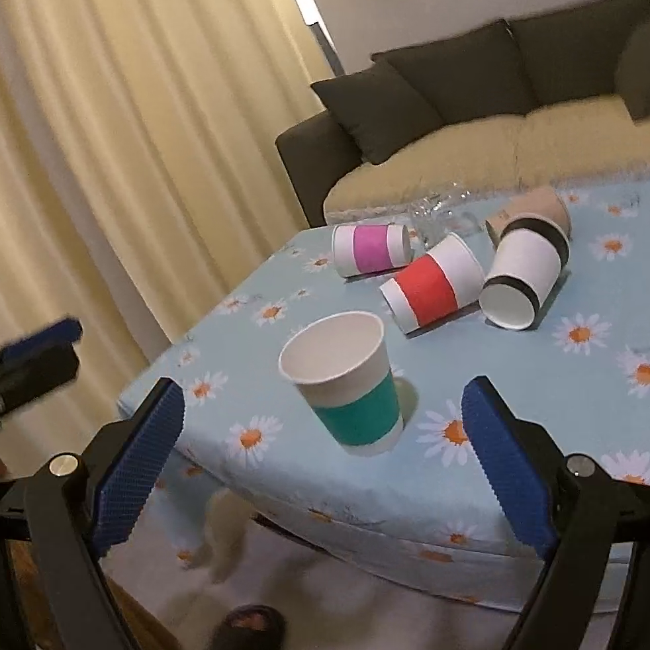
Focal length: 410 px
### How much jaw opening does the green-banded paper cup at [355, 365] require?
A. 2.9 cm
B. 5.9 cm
B. 5.9 cm

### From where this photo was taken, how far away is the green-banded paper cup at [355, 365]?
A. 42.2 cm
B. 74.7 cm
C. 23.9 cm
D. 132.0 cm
C. 23.9 cm

